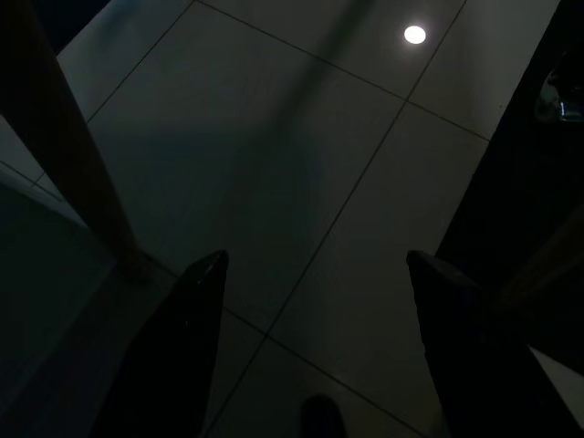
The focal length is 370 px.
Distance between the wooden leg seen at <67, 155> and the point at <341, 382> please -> 56.8 cm.
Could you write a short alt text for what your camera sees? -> A dim view down at a tiled floor with a bright round spot of light, between the dark fingers of a gripper.
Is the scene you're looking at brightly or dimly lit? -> Dimly lit
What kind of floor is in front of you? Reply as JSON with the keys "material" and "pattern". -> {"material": "tile", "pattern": "large pale squares or rectangles with thin dark lines between them"}
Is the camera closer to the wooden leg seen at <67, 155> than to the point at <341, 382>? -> Yes.
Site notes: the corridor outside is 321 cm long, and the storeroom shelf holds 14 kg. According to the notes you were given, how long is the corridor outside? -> The corridor outside is 321 cm long.
